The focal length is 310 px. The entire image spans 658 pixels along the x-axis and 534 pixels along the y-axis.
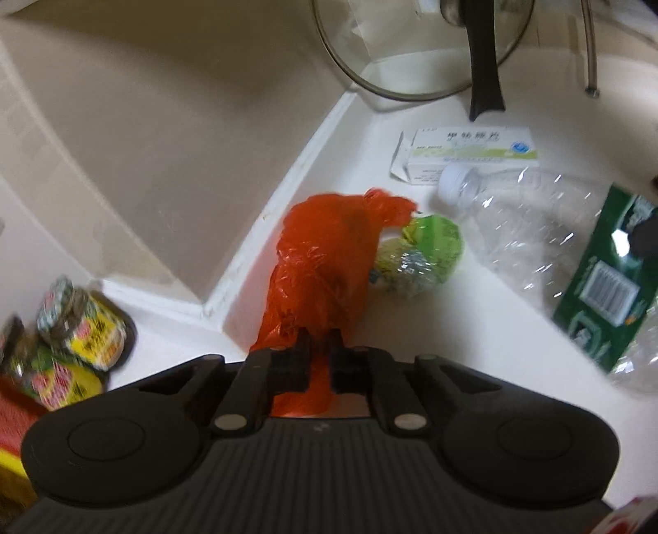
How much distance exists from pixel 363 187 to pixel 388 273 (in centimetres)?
12.4

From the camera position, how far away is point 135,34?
0.107m

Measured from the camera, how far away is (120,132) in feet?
0.384

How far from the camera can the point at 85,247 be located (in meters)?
0.195

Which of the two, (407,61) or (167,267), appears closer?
(167,267)

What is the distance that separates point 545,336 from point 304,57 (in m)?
0.308

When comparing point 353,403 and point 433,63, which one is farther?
point 433,63

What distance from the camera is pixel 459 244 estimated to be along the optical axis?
0.178 m

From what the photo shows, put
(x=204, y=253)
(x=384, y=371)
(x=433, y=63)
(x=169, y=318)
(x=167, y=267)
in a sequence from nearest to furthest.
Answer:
(x=384, y=371)
(x=167, y=267)
(x=204, y=253)
(x=169, y=318)
(x=433, y=63)

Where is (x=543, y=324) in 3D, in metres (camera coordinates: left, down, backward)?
(-0.134, 0.038, -0.143)

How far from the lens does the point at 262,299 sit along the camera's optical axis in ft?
0.639

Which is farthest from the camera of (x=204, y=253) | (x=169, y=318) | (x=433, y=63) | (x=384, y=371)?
(x=433, y=63)

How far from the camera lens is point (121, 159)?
121mm

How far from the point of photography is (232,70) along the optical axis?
176 mm

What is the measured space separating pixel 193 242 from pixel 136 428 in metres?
0.128

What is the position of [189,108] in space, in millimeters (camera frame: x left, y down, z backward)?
(77, -91, -152)

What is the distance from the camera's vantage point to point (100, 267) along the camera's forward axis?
225 millimetres

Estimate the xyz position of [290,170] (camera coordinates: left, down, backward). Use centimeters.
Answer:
(2.4, -7.5, -24.2)

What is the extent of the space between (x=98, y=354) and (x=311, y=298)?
0.233 m

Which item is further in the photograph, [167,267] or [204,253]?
[204,253]

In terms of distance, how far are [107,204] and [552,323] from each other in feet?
0.821

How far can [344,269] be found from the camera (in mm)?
166

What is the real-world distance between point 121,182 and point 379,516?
159 mm
